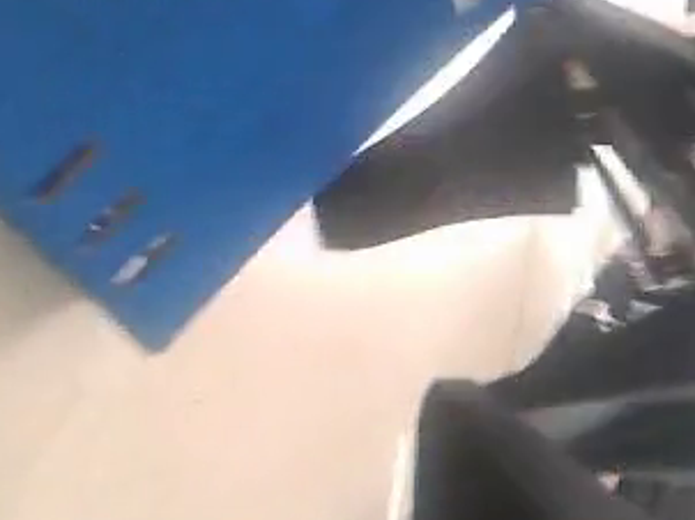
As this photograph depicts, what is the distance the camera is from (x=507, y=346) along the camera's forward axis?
81.8cm

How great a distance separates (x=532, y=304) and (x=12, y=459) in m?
0.69

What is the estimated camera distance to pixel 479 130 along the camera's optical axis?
278 mm

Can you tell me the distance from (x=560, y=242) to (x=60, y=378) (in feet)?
2.52

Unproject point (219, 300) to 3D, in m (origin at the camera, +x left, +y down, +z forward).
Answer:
(0.035, 0.011, 0.311)

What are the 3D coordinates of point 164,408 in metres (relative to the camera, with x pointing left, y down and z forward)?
(0.047, 0.039, 0.292)

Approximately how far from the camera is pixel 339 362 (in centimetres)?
43.4

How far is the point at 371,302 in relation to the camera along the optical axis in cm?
46.3

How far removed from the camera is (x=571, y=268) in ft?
3.48

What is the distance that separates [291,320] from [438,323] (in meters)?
0.23

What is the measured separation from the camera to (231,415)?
13.25 inches

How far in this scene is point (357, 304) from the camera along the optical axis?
1.458 ft

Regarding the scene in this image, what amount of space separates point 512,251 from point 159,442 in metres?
0.49

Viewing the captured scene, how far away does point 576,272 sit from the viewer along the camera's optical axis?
110.2 centimetres

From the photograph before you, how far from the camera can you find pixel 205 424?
31.9cm

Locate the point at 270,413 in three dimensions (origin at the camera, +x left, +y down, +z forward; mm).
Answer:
(25, 50, 369)
